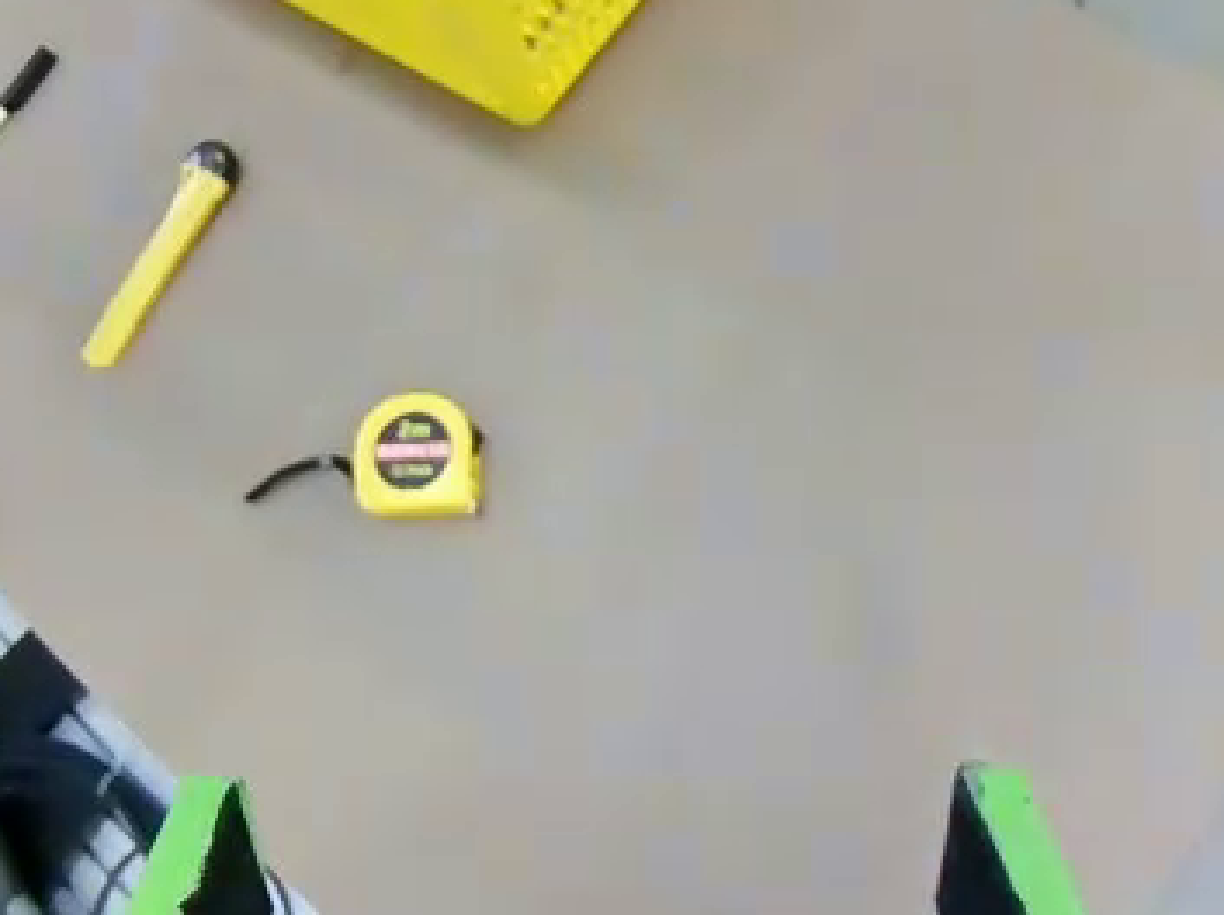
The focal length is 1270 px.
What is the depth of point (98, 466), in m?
0.651
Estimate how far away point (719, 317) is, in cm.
60.3
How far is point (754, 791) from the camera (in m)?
0.530
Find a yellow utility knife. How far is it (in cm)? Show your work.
Position in the image: (209, 171)
Opposite edges: (104, 366), (223, 147)
Size in pixels = √((223 - 104)² + (366 - 147)²) = 249 px
Physical size ≈ 13.9 cm
Depth = focal length · physical size / size in pixels = 1270 · 13.9 / 249 = 70.9 cm
